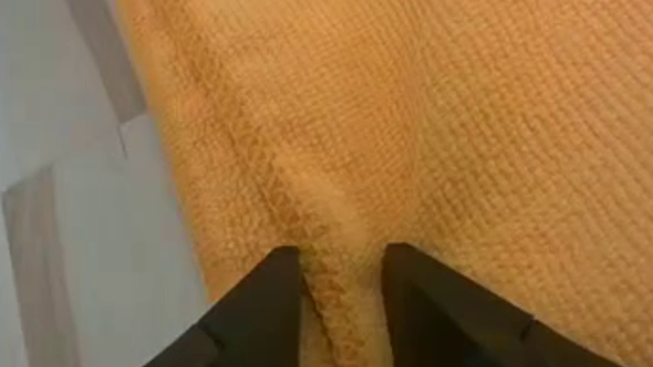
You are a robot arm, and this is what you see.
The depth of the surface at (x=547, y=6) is 0.125 metres.
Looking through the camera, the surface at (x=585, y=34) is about 0.121 metres away.
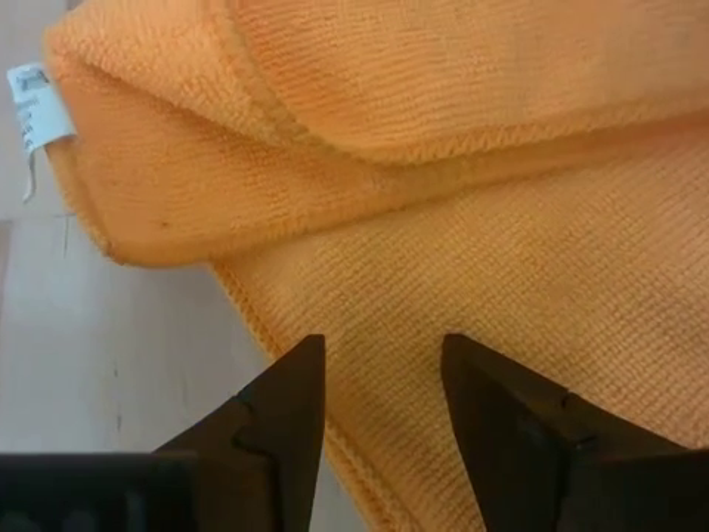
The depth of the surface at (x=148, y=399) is 0.128 metres.
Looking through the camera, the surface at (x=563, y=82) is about 0.108 metres away.
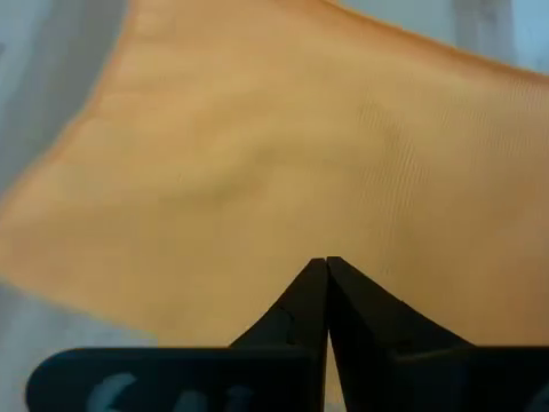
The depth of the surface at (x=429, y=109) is 0.194 metres.
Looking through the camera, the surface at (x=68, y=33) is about 0.188 metres away.
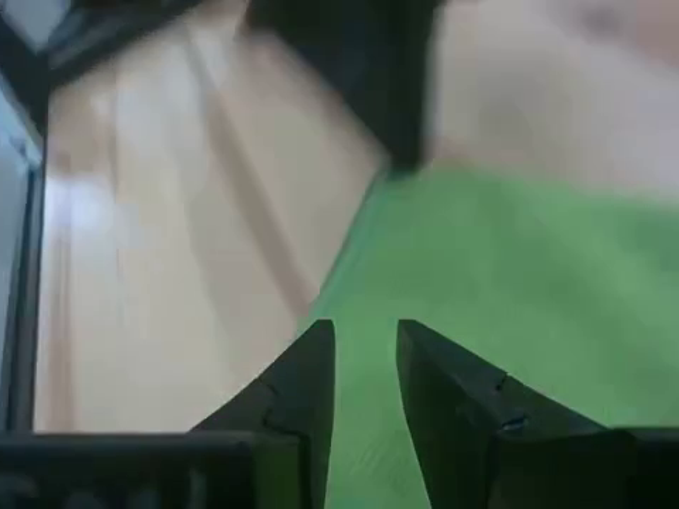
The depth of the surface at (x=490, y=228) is 0.185 metres.
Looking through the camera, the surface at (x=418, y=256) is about 0.185 metres away.
